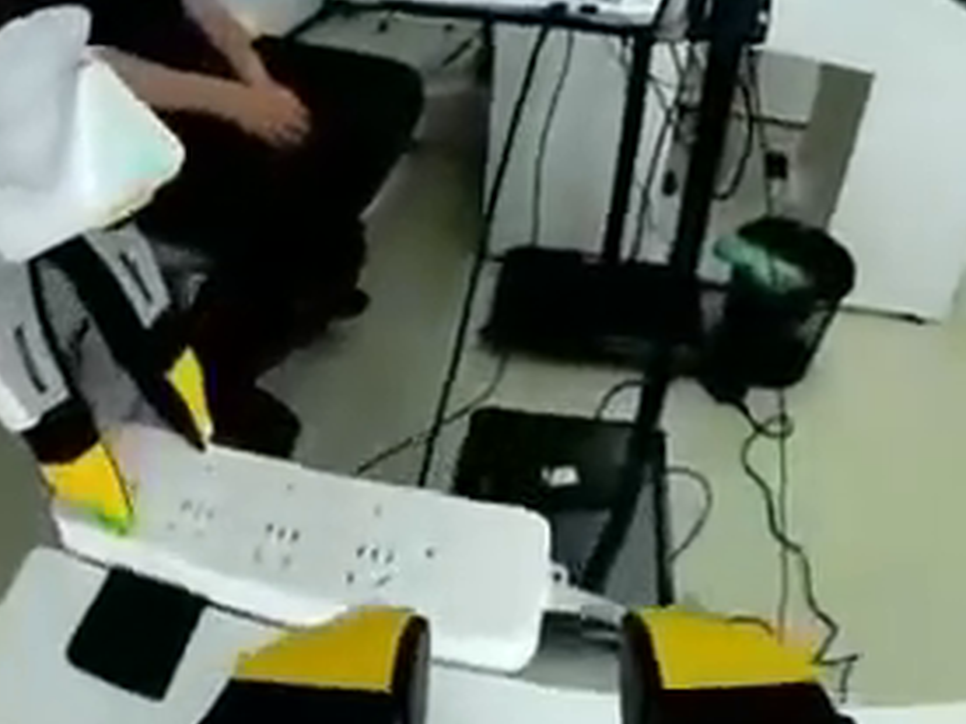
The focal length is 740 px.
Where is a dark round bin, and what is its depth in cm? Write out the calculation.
Pixel: (761, 341)
Opposite edges: (756, 387), (807, 224)
Apparent size = √((807 − 756)² + (387 − 224)²) = 171 px
True size ≈ 35.8 cm
Depth = focal length × true size ÷ apparent size = 740 × 35.8 ÷ 171 = 154.9 cm
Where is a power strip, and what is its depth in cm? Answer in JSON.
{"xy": [281, 540], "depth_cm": 28.6}
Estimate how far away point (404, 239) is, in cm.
184.1
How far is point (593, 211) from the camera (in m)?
1.715
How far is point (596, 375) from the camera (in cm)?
150.3
